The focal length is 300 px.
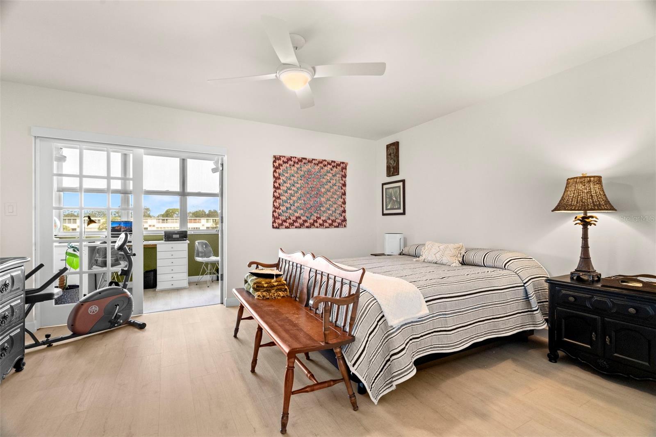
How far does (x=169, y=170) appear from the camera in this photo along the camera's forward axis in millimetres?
6031

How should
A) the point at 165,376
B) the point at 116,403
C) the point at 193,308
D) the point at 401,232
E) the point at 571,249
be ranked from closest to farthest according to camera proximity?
the point at 116,403, the point at 165,376, the point at 571,249, the point at 193,308, the point at 401,232

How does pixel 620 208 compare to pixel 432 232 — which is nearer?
pixel 620 208

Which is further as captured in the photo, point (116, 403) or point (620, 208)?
point (620, 208)

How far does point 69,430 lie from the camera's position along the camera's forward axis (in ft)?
5.61

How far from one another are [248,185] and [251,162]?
0.34 m

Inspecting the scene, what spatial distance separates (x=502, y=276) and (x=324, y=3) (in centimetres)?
264

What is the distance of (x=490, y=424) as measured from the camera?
5.77 feet

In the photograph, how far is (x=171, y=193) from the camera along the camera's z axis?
601 centimetres

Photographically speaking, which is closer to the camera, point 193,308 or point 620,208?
point 620,208

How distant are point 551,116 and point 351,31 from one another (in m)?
2.27

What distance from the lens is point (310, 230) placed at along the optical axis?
4949mm

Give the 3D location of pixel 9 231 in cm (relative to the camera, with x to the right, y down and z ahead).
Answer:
(-337, 14, 320)

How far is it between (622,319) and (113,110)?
5305 mm

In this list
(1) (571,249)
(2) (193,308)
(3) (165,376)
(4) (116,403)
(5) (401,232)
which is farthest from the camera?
(5) (401,232)

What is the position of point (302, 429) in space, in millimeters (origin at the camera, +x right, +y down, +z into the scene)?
(-146, 1204, 1719)

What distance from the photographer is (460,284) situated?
8.16 ft

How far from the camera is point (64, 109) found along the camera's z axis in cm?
341

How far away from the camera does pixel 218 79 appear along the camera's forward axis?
241 centimetres

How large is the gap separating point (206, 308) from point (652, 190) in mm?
4835

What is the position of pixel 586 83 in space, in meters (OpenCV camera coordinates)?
(2.42, -1.27, 2.82)

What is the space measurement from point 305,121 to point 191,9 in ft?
8.19

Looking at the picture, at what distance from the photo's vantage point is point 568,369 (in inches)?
95.9
